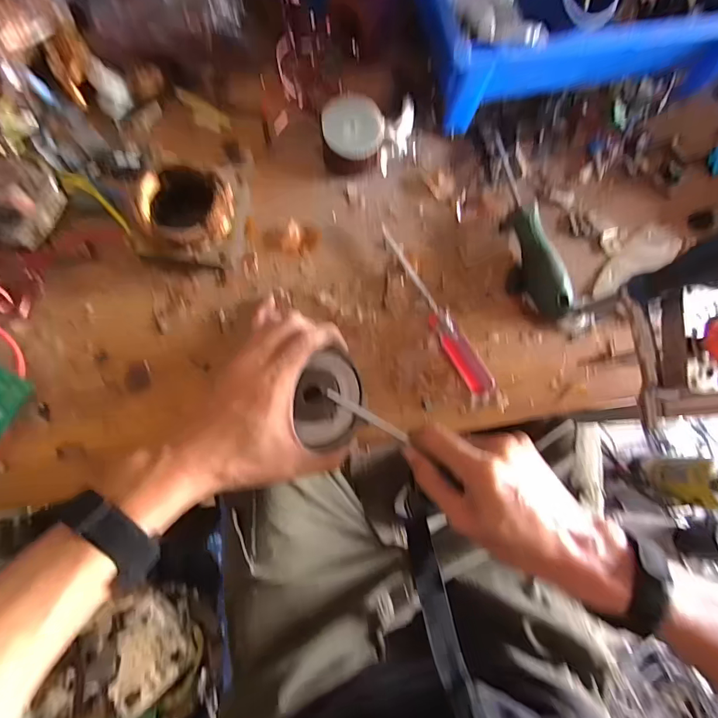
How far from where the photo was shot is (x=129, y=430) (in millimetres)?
330

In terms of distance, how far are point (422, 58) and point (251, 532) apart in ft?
1.766

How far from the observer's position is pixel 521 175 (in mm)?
407

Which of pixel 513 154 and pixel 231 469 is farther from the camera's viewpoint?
pixel 513 154

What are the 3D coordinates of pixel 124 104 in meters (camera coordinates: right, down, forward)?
(-0.211, -0.229, 0.369)

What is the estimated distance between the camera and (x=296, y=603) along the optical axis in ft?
1.489

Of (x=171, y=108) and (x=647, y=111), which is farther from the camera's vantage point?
(x=647, y=111)

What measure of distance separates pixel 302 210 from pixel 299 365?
0.161 meters

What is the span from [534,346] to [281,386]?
0.770 ft

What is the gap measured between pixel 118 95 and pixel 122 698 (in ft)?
2.266

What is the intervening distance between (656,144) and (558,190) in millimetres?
124

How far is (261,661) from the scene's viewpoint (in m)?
0.441

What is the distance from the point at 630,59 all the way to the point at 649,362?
0.965ft

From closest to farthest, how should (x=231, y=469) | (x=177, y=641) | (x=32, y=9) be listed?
(x=231, y=469)
(x=32, y=9)
(x=177, y=641)

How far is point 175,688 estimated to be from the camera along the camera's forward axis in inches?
21.44

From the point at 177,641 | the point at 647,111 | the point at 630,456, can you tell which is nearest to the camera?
the point at 647,111

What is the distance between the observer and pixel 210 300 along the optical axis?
1.172 feet

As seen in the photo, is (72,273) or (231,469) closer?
(231,469)

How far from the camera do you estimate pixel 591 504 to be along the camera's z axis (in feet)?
1.636

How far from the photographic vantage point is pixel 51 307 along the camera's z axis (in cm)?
34.2

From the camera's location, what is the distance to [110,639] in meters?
0.557

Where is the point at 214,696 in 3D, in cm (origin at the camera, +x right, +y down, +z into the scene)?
(-20.6, 47.9, 58.4)

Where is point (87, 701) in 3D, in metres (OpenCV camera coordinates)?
(-0.341, 0.430, 0.515)
